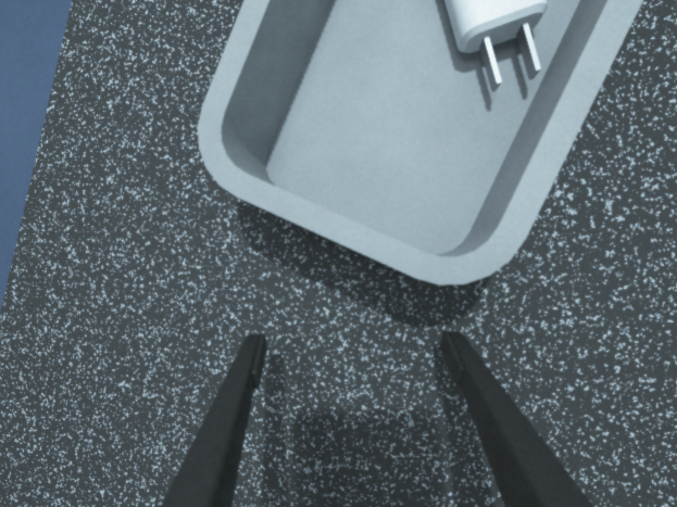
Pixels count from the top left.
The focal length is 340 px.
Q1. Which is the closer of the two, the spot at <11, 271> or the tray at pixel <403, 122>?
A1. The tray at pixel <403, 122>, I think.

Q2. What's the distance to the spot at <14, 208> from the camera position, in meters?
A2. 1.160 m or so.

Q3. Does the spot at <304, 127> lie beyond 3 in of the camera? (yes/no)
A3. yes

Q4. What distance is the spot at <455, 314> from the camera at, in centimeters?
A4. Depth: 13.2 cm.

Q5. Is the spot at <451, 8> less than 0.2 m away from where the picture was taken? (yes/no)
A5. yes

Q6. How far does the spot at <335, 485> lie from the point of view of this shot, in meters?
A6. 0.141 m, roughly.

